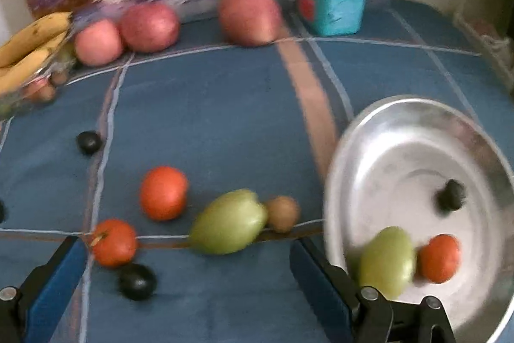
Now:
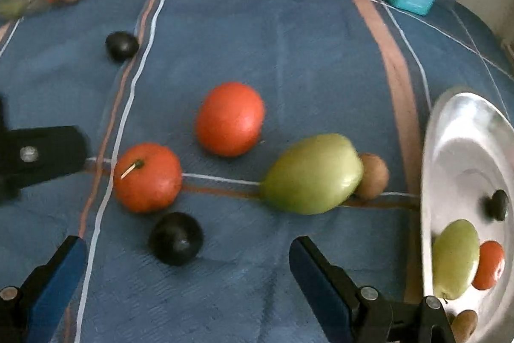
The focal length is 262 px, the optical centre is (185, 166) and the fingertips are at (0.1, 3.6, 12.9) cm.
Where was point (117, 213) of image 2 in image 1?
[97, 269]
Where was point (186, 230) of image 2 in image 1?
[142, 276]
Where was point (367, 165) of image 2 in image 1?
[271, 207]
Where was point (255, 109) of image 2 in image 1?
[178, 182]
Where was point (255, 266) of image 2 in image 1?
[195, 297]
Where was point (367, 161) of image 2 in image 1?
[271, 204]
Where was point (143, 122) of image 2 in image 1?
[110, 200]
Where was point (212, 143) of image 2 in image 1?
[151, 212]
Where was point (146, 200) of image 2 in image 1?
[110, 260]
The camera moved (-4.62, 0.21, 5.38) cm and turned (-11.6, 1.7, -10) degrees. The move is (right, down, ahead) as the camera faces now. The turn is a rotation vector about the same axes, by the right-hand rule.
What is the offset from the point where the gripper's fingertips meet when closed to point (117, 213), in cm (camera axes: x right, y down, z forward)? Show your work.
In image 1: (97, 269)
Lens distortion: too large to triangulate
Depth by eye ≈ 14.6 cm
Right of the camera = (x - centre x) * depth / focal length = (117 - 185) * 14.6 / 262 = -3.8 cm
Down from the camera = (y - centre y) * depth / focal length = (213 - 166) * 14.6 / 262 = 2.6 cm
From the fingertips = (right, down, depth) - fingertips = (-3.8, 2.6, 14.6) - (0.1, 3.6, 12.9) = (-3.9, -1.0, 1.7) cm
Would closing now pinch that exact spot? no
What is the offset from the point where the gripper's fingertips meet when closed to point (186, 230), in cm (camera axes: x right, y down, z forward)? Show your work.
In image 1: (142, 276)
Lens distortion: too large to triangulate
Depth by eye ≈ 11.9 cm
Right of the camera = (x - centre x) * depth / focal length = (186 - 185) * 11.9 / 262 = 0.0 cm
Down from the camera = (y - centre y) * depth / focal length = (230 - 166) * 11.9 / 262 = 2.9 cm
From the fingertips = (right, down, depth) - fingertips = (0.0, 2.9, 11.9) - (0.1, 3.6, 12.9) = (-0.1, -0.7, -1.0) cm
Would closing now pinch that exact spot? yes
